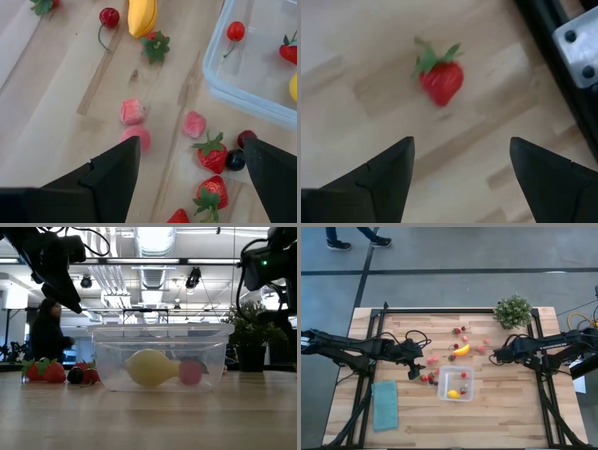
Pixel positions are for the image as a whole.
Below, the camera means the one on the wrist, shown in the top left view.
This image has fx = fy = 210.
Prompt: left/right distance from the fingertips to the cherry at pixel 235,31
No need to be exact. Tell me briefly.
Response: Should be 0.07 metres to the right.

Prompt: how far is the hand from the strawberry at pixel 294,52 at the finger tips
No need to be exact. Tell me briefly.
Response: Approximately 0.24 metres.

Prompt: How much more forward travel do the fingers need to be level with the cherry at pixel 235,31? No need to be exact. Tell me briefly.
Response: 0.20 metres.

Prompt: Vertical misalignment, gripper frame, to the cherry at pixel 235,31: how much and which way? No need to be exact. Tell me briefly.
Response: Approximately 0.06 metres up.

